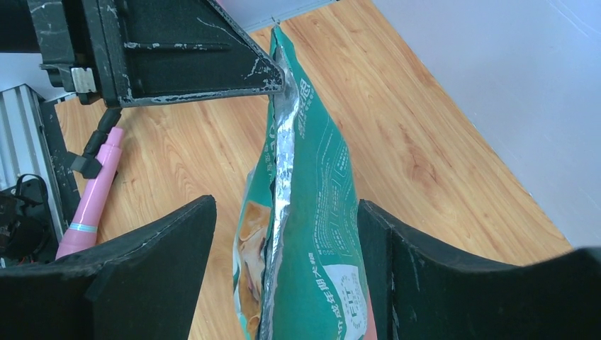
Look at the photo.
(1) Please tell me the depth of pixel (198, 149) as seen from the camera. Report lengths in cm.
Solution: Estimated at 55 cm.
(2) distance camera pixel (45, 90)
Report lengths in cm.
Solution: Looks like 60 cm.
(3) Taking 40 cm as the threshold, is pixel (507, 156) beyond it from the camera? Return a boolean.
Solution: true
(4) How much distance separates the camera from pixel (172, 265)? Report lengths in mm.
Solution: Maybe 100 mm.
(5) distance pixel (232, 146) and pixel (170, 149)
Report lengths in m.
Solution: Roughly 0.11 m.
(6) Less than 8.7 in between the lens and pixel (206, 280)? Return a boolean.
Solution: false
